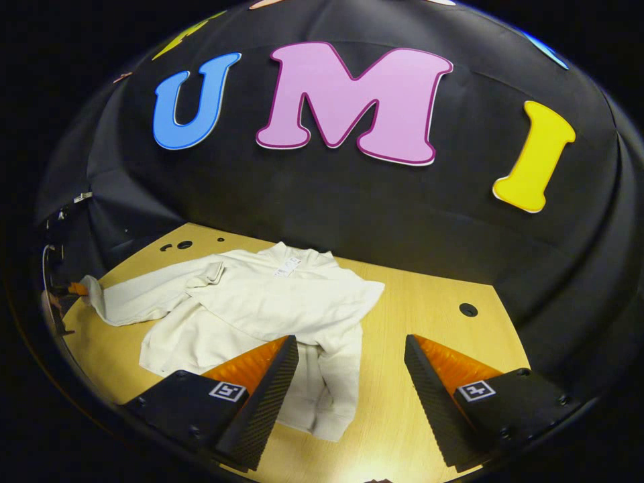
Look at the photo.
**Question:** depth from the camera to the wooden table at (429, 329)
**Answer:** Maybe 389 millimeters.

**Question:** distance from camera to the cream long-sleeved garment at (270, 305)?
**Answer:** That's 416 millimeters.

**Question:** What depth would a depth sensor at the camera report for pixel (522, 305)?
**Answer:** About 444 millimeters.

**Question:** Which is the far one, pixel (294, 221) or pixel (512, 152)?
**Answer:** That's pixel (294, 221).

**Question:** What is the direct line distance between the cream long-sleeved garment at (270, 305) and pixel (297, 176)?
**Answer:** Straight line: 315 millimeters.

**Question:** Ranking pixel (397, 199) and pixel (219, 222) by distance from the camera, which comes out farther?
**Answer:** Pixel (219, 222) sits farther back.

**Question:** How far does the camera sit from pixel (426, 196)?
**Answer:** About 401 millimeters.

